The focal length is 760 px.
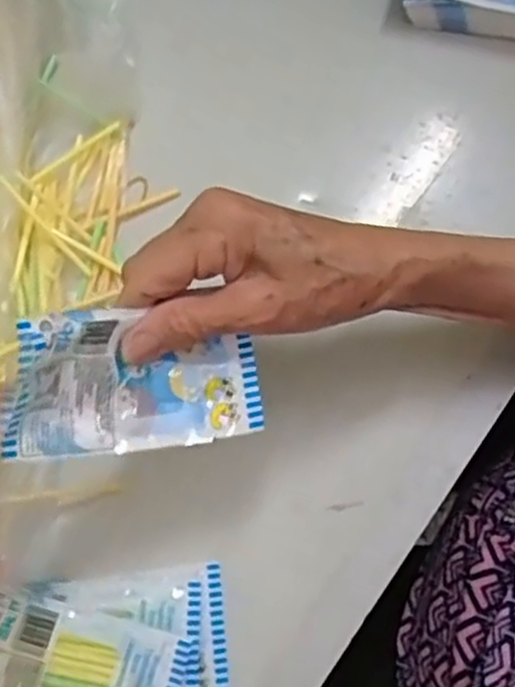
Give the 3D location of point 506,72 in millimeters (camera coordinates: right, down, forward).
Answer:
(153, -166, 446)

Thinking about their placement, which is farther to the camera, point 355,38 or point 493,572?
point 355,38

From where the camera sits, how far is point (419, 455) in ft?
1.263

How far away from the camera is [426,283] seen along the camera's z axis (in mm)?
323

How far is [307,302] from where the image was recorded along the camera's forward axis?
0.304 meters

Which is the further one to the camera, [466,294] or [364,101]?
[364,101]

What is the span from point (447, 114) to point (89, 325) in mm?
257

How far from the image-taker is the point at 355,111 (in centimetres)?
44.2

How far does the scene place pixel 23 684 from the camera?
14.28 inches

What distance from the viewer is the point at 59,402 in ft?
1.006

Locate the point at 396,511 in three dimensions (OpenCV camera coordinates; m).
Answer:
(0.072, 0.085, 0.383)

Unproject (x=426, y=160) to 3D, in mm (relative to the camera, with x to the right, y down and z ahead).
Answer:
(99, -107, 432)

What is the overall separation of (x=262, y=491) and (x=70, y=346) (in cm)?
14.4

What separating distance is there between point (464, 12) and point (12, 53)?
0.257 meters

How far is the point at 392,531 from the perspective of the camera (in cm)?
38.2

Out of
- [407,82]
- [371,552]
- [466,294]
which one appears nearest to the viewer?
[466,294]

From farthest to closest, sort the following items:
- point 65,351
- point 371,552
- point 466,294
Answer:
point 371,552 > point 466,294 > point 65,351

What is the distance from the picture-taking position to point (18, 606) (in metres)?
0.371

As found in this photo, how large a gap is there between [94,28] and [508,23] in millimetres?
242

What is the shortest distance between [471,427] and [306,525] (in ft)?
0.327

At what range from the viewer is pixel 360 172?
43.4 centimetres

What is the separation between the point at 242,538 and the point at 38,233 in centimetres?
19.7

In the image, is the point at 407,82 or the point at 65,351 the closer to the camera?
the point at 65,351
